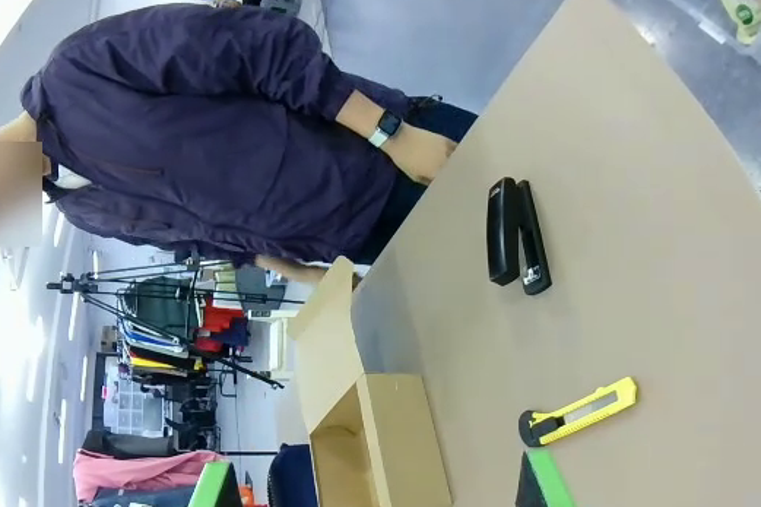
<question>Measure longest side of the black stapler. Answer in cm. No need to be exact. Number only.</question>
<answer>10</answer>
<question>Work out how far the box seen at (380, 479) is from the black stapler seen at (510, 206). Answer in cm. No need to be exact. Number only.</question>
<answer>34</answer>
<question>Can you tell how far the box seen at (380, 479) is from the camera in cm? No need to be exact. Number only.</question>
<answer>60</answer>
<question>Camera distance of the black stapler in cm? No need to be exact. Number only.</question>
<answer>51</answer>
